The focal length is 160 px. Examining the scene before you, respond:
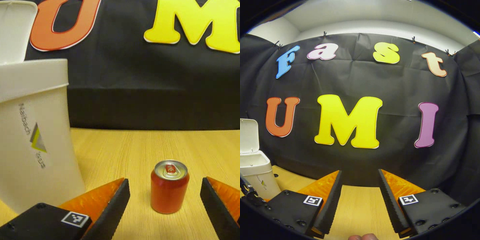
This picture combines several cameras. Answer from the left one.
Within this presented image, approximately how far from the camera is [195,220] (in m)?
0.200

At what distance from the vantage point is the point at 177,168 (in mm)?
212

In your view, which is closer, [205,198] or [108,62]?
[205,198]

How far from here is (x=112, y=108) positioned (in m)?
0.545

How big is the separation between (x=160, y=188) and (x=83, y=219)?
0.162 meters

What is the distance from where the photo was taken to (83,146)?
494 millimetres

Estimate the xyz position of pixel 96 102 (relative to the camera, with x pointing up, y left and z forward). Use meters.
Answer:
(0.068, 0.084, 0.537)

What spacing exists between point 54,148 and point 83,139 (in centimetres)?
29.7

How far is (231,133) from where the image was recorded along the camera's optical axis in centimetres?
48.9

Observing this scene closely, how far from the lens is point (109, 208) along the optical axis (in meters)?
0.097

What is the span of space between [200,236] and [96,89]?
522mm

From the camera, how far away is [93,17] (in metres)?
0.430

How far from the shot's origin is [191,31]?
0.386m

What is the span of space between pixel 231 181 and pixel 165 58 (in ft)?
1.452

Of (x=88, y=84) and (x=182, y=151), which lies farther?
(x=88, y=84)

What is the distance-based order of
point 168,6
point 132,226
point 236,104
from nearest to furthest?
point 132,226, point 168,6, point 236,104

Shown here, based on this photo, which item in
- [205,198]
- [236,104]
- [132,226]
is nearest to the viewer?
[205,198]

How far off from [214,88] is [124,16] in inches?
16.57

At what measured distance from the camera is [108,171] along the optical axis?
1.225 ft

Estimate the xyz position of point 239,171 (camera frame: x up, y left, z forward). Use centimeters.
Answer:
(-16.0, -30.0, 29.7)

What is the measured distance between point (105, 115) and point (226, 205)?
514 millimetres

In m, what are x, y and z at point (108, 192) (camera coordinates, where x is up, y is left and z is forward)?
(-0.070, 0.015, 0.122)

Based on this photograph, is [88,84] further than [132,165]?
Yes
